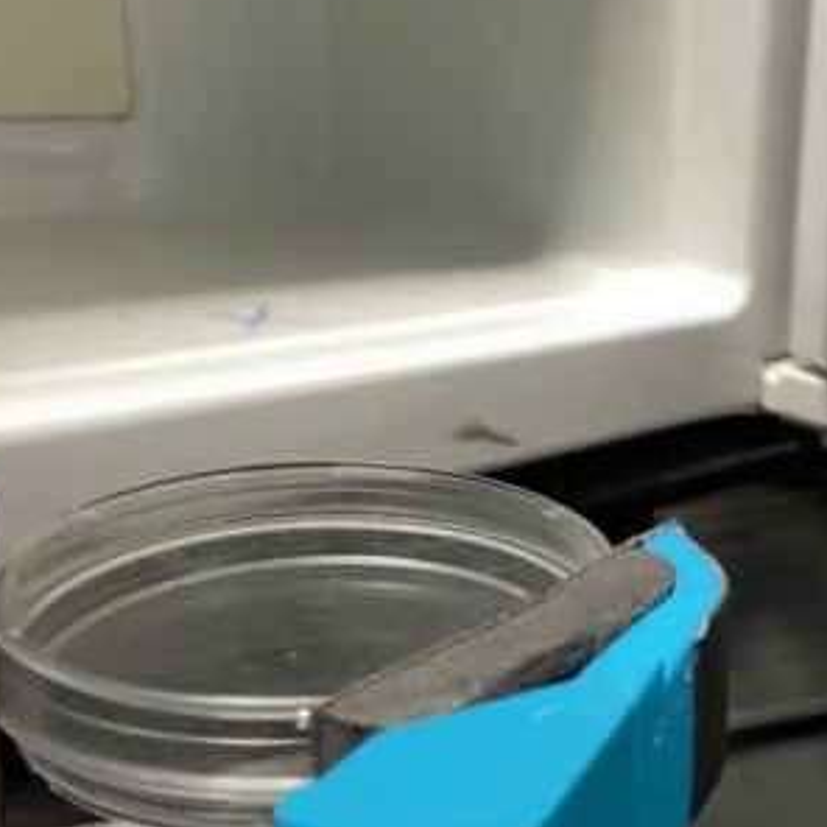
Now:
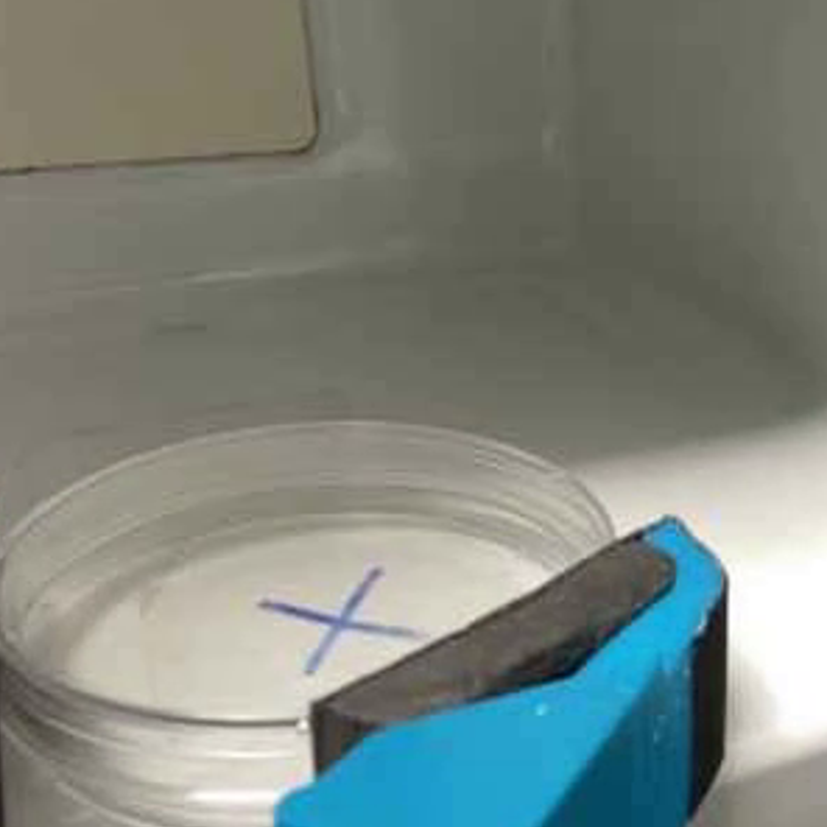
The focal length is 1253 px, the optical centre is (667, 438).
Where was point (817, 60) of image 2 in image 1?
[520, 21]
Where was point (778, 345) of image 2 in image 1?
[505, 220]
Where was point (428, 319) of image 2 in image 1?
[240, 227]
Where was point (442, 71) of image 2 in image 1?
[231, 57]
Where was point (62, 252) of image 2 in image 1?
out of view
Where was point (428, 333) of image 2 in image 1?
[244, 233]
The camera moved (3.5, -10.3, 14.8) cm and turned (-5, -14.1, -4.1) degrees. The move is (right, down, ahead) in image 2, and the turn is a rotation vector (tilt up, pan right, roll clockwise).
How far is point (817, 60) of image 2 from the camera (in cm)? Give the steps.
Match in image 1: (520, 21)
Lens distortion: small
With the camera's turn undone = (520, 21) rotated by (5, 14.1, 4.1) degrees = (866, -106)
Shift in y = -106 - 60 = -166 px
Pixels from centre = -106 - 438 = -544 px
Depth = (focal length * move down - pixels from centre * move ahead) / shift = (1253 * (-10.3) - (-544) * 14.8) / (-166) = (-12905.9 - (-8051.2)) / (-166) = -4854.7 / (-166) = 29.2 cm
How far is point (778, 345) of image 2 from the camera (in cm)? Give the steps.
Match in image 1: (505, 220)
Lens distortion: small
With the camera's turn undone = (505, 220) rotated by (5, 14.1, 4.1) degrees = (835, 105)
Shift in y = 105 - 345 = -240 px
Pixels from centre = 105 - 438 = -333 px
Depth = (focal length * move down - pixels from centre * move ahead) / shift = (1253 * (-10.3) - (-333) * 14.8) / (-240) = (-12905.9 - (-4928.4)) / (-240) = -7977.5 / (-240) = 33.2 cm
